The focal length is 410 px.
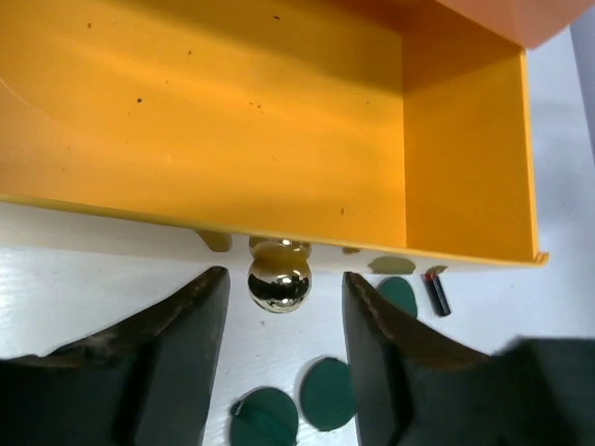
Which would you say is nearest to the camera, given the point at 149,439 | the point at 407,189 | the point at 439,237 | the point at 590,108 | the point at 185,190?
the point at 149,439

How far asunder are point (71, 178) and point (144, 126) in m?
0.04

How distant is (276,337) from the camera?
0.29 m

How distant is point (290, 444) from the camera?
28.1 cm

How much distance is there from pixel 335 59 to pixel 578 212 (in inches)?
20.43

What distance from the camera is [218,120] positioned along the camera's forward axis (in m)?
0.18

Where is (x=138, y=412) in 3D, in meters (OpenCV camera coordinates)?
(-0.028, 0.033, 0.070)

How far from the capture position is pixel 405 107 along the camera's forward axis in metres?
0.24

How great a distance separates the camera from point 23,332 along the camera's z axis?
0.21 meters

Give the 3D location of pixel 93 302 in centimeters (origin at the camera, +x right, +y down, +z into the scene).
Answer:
(-11.7, 4.6, 23.2)

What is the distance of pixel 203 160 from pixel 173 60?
44 mm

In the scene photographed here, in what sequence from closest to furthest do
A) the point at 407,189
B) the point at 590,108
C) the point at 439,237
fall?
the point at 439,237, the point at 407,189, the point at 590,108

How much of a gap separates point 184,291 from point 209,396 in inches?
1.36

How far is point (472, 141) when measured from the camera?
20.4 centimetres

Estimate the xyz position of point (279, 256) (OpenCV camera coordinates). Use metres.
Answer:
(-0.006, 0.011, 0.136)

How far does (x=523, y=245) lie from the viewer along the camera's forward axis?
176 millimetres

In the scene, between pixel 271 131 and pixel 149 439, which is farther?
pixel 271 131

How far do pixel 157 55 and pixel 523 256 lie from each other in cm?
17.7

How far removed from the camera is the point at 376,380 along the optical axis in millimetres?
80

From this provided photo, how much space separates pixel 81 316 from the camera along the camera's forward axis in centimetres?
22.8

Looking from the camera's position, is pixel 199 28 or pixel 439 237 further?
pixel 439 237

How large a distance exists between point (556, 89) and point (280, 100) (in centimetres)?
55.4

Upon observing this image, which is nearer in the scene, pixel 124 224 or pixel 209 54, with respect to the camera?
pixel 124 224
